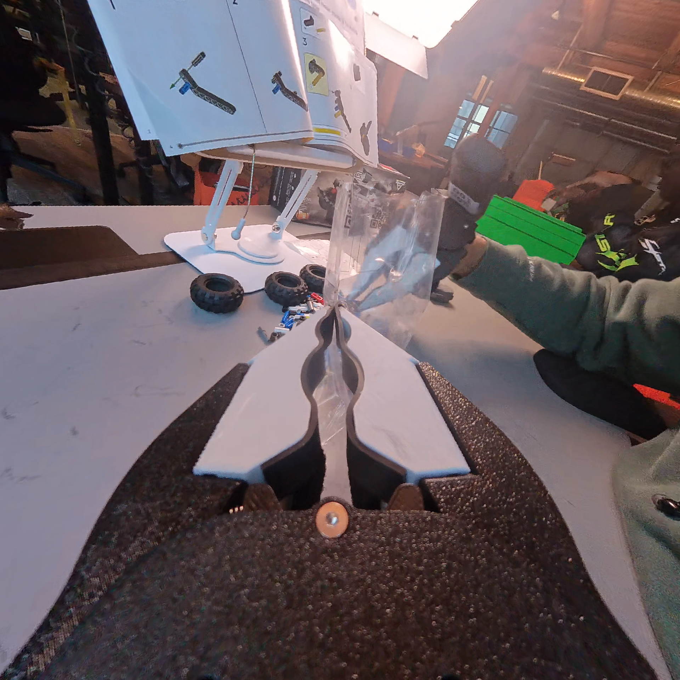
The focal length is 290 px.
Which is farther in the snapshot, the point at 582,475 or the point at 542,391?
the point at 542,391

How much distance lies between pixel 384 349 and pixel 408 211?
3.55 inches

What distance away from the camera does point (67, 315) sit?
25.8 centimetres

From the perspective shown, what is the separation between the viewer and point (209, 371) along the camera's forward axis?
10.25 inches

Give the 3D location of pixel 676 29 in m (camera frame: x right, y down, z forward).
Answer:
(4.210, -3.883, 3.564)

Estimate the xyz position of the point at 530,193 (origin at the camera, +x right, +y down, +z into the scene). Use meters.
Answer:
(1.811, -1.392, 2.719)

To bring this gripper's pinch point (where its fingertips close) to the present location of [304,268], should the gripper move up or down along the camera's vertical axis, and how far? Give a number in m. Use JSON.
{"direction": "up", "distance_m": 0.090}

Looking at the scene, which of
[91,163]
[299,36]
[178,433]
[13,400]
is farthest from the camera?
[91,163]

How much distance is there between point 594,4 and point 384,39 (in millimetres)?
5547

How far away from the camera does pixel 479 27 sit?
2.24 meters

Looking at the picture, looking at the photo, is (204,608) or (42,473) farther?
(42,473)

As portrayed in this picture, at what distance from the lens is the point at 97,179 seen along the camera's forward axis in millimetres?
2012

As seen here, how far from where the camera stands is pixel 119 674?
0.04 meters

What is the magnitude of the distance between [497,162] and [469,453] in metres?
0.26

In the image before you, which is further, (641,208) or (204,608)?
(641,208)

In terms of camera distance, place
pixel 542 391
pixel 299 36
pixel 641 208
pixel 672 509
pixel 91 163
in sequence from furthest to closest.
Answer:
1. pixel 91 163
2. pixel 641 208
3. pixel 542 391
4. pixel 299 36
5. pixel 672 509

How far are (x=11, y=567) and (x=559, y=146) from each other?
6396mm

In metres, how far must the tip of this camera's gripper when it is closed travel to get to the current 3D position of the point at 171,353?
0.19

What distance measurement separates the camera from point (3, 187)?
57.10 inches

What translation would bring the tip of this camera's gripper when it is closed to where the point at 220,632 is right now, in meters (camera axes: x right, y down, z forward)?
(-0.017, 0.055, -0.113)

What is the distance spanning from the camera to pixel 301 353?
0.10 m

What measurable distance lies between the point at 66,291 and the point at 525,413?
1.716 feet

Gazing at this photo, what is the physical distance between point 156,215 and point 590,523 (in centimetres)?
66.4

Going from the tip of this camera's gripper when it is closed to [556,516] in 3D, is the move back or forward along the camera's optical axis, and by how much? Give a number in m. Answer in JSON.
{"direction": "back", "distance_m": 0.096}

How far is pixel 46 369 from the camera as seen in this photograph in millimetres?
215

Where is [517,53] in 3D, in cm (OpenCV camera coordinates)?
(264.0, -426.9, 424.8)

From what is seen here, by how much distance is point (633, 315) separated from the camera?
37.1 cm
